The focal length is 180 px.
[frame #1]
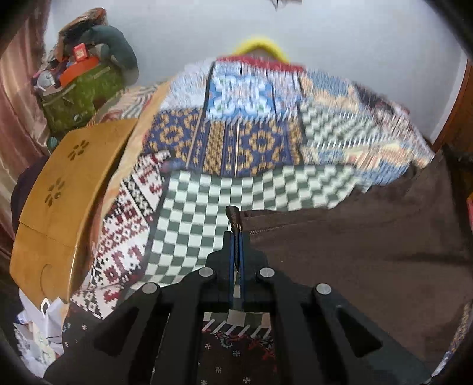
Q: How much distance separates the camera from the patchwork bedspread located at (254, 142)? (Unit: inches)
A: 11.5
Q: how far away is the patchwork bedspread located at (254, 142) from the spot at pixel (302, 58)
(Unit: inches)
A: 42.9
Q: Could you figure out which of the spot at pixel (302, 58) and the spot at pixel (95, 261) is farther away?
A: spot at pixel (302, 58)
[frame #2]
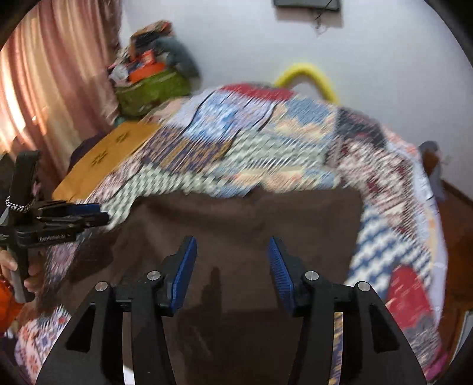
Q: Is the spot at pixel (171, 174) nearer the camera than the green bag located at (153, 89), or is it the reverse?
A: spot at pixel (171, 174)
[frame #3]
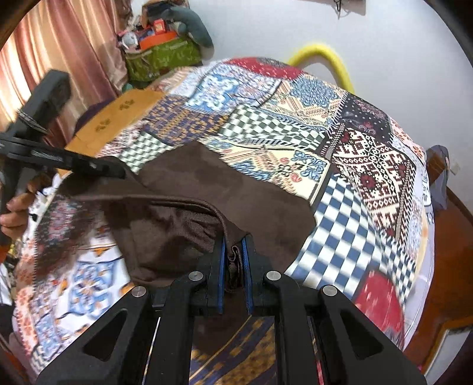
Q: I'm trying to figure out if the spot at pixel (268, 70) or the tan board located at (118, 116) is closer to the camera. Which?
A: spot at pixel (268, 70)
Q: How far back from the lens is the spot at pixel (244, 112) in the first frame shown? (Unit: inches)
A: 12.5
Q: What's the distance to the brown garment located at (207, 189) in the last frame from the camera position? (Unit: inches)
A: 8.2
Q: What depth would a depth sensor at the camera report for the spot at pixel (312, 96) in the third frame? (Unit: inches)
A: 14.1
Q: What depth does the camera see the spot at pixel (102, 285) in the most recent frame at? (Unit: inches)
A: 6.3
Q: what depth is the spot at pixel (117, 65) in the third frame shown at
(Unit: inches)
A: 42.9
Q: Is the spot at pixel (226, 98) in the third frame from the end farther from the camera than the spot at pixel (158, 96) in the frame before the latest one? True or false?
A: false
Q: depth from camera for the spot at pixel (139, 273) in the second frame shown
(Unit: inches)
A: 7.0
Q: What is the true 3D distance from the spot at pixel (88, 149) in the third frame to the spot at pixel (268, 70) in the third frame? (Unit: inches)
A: 24.3
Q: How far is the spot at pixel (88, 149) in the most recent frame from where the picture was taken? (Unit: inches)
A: 18.1
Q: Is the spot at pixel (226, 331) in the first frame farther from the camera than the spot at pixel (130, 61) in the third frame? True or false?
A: false
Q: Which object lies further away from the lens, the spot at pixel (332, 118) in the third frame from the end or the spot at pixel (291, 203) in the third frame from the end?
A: spot at pixel (332, 118) in the third frame from the end
